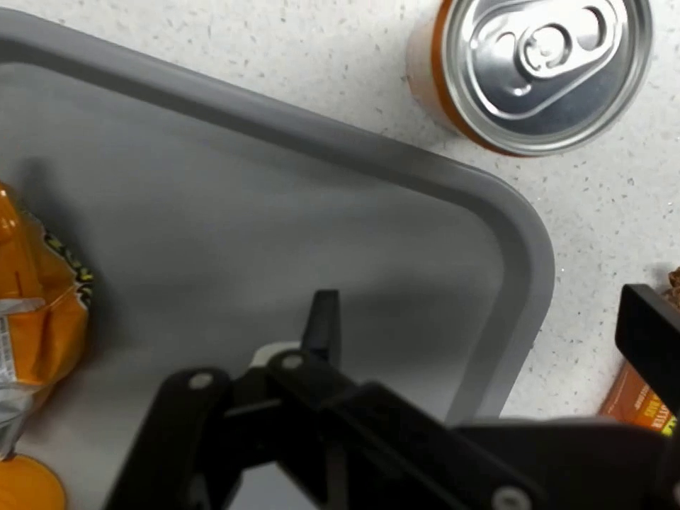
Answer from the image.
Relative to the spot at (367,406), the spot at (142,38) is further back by 13.6 centimeters.
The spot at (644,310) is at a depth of 13.8 centimeters.
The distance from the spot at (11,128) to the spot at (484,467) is 25.2 centimeters.
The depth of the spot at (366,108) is 23.3 centimeters.
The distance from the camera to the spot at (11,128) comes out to 24.3 centimeters.
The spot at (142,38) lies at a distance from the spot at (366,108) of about 10.0 centimeters.
